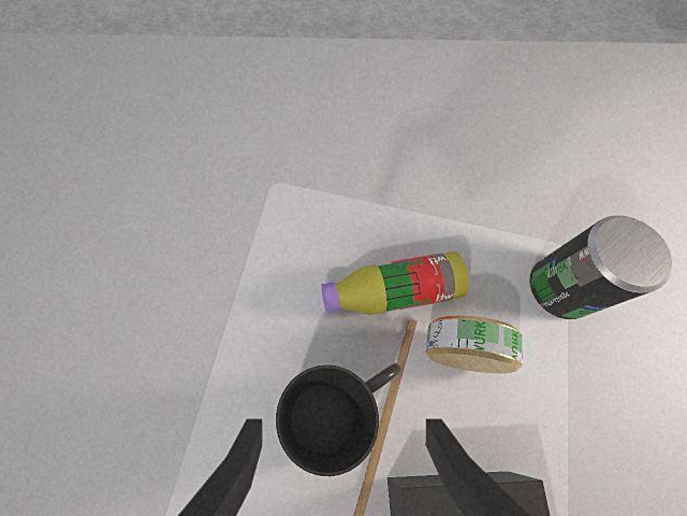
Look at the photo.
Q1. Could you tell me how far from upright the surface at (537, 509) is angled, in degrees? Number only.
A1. 90

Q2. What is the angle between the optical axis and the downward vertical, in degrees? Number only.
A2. 22

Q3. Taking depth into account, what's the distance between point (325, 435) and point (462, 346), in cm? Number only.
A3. 15

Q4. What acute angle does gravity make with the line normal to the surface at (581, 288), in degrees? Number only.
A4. 90

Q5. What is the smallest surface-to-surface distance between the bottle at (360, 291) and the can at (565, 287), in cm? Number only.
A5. 9

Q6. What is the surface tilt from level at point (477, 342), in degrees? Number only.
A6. 16

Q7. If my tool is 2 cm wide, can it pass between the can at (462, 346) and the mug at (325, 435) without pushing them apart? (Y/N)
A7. Y

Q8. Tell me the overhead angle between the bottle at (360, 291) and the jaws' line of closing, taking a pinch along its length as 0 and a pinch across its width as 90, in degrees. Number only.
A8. 11

